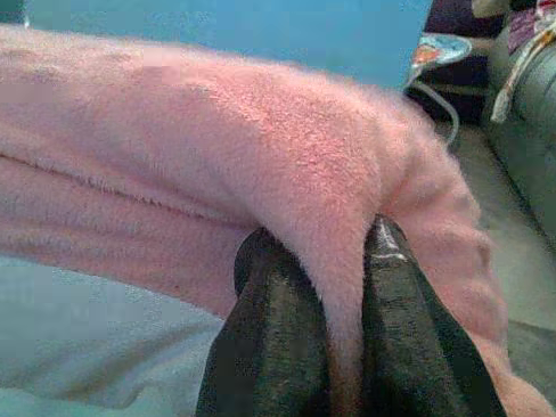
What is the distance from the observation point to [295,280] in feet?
0.215

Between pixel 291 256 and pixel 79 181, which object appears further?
pixel 79 181

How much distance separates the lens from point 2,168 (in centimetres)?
11.2

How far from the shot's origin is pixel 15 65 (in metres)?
0.126

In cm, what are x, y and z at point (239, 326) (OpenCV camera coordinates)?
(-0.5, 1.6, 6.3)

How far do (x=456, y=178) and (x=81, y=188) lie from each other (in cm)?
10.4

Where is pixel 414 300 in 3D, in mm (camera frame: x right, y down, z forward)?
(19, 13, 64)

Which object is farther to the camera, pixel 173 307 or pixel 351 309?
pixel 173 307

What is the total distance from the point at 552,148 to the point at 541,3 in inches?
22.66

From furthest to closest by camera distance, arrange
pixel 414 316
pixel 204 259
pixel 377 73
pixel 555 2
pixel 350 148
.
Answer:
pixel 555 2, pixel 377 73, pixel 204 259, pixel 350 148, pixel 414 316

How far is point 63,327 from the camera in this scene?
0.116m

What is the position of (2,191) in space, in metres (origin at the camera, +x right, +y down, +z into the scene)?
(-0.065, -0.004, 0.111)

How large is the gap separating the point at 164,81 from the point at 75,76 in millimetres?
29

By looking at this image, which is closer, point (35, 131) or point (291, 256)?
point (291, 256)

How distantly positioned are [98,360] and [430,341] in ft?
0.293

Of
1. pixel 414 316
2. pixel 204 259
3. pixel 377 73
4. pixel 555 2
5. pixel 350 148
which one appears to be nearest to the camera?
pixel 414 316

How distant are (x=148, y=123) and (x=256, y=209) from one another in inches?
1.46

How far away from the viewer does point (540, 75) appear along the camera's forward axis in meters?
1.062

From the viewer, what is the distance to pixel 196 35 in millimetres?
391

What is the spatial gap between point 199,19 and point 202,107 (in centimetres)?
32.9

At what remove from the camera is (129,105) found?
10.3cm

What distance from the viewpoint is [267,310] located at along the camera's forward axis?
0.062 metres

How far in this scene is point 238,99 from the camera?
93 mm
